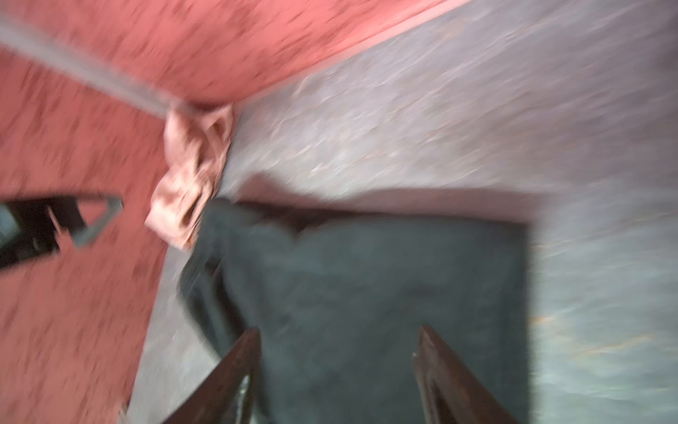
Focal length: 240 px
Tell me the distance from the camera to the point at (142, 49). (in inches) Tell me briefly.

The depth is 18.7 in.

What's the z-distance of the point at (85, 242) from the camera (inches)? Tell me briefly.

11.2 in or so.

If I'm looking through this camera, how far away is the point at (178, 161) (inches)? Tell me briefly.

I'd estimate 21.9 in.

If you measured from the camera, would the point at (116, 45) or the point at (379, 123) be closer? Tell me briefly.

That's the point at (379, 123).

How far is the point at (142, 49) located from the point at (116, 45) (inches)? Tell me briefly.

About 2.0 in, straight-line.

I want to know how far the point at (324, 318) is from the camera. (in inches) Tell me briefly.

Depth: 10.8 in.

